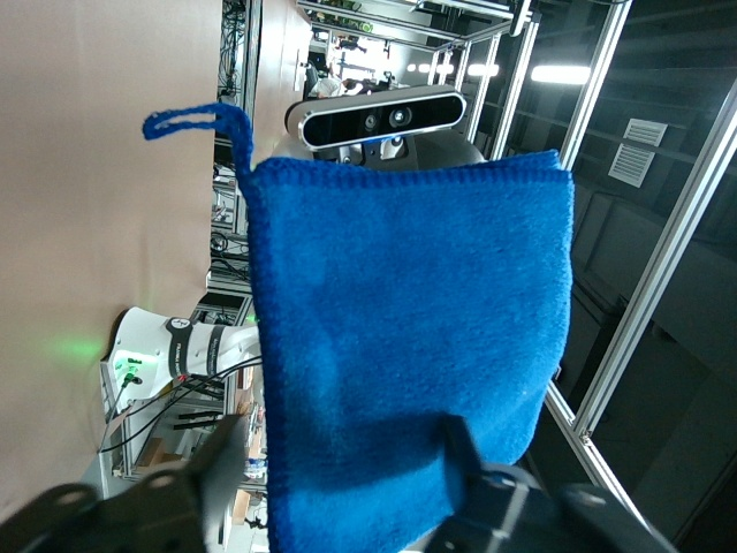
In this picture, how far from the camera is pixel (73, 188)?
~67.4 cm.
Which is the more faraway one, pixel (74, 512) or pixel (82, 63)?
Pixel (82, 63).
How much larger is the depth of pixel (426, 96) than that of pixel (393, 357)?
~14.8 cm.
Depth to pixel (159, 202), please.
~103.2 cm.
Pixel (318, 336) is how far from the camera?
~12.2 cm.
Distance from pixel (318, 336) to pixel (393, 357)?
~2.5 cm.
How distant is pixel (73, 188) from pixel (426, 96)?
~62.8 cm.
